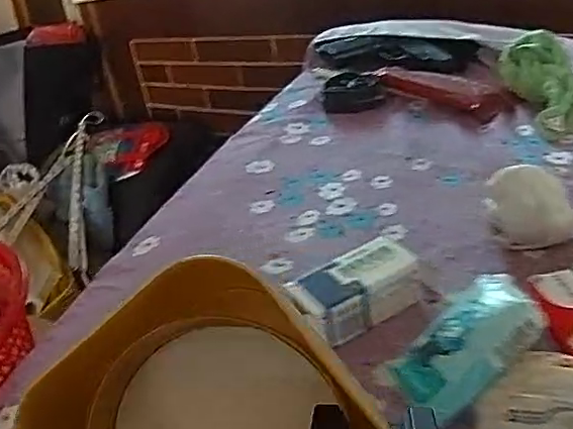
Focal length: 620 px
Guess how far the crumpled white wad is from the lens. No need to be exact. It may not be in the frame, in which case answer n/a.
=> 403 mm.
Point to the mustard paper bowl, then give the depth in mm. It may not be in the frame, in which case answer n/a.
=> (x=194, y=415), 125 mm
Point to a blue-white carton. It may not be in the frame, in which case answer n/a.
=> (x=366, y=284)
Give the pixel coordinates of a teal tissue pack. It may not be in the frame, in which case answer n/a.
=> (x=457, y=349)
